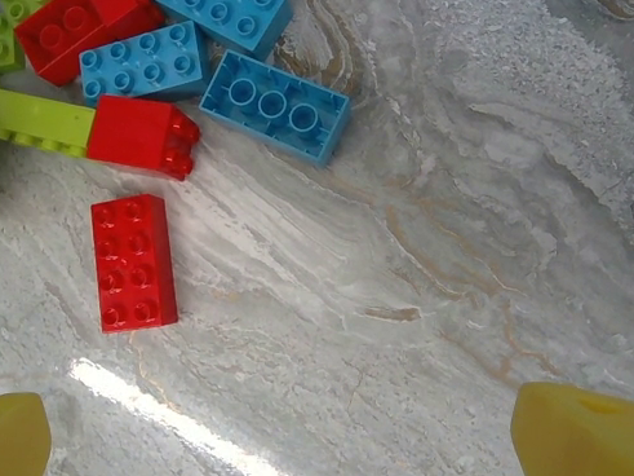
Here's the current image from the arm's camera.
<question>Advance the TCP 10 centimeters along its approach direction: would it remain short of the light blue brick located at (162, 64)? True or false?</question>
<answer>true</answer>
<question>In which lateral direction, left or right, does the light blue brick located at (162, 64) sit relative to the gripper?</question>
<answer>left</answer>
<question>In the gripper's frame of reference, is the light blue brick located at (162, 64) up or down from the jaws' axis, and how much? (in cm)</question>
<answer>3.6 centimeters up</answer>
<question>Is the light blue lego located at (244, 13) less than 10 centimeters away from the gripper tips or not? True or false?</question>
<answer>false</answer>
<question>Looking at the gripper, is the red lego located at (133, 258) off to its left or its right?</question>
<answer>left</answer>
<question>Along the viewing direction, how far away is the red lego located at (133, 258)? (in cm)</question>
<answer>24.2 centimeters</answer>
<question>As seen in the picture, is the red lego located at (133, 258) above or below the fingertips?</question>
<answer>above</answer>
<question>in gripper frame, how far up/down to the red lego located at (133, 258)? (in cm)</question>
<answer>4.8 centimeters down</answer>
